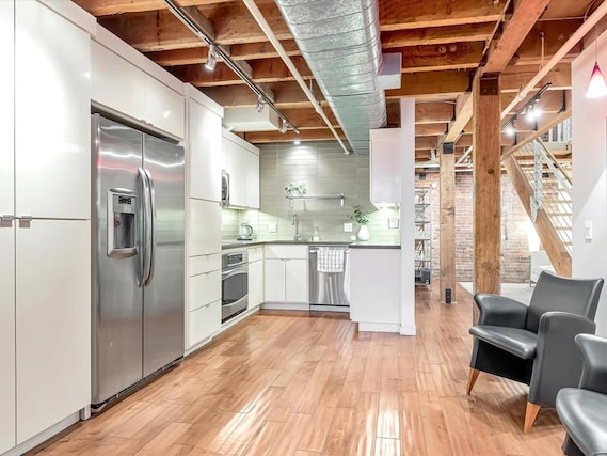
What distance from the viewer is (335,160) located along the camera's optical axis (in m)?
6.90

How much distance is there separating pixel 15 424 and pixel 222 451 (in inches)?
40.1

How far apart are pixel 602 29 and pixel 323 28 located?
202 cm

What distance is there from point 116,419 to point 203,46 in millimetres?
2837

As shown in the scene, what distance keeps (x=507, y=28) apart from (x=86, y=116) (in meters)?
2.79

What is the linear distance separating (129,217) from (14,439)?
56.5 inches

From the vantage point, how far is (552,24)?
3568 millimetres

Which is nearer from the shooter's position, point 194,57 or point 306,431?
point 306,431

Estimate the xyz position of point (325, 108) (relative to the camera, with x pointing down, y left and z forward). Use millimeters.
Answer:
(-1551, -288, 5604)

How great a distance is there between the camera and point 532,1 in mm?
2585

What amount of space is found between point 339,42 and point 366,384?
2.39 meters

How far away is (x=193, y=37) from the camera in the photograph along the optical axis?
10.7 ft

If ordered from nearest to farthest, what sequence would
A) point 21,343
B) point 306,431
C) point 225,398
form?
point 21,343
point 306,431
point 225,398

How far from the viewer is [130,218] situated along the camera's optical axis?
2957 mm

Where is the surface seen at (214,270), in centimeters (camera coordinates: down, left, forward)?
(43, 90, 433)

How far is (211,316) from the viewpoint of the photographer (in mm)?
4257

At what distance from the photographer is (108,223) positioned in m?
2.72

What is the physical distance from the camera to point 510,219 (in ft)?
32.1

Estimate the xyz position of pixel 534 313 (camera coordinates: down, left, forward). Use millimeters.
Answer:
(601, -1628, 3084)

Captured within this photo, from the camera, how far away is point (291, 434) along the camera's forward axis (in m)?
2.45

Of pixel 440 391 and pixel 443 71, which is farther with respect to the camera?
pixel 443 71

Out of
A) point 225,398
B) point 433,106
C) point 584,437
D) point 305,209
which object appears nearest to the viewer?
point 584,437
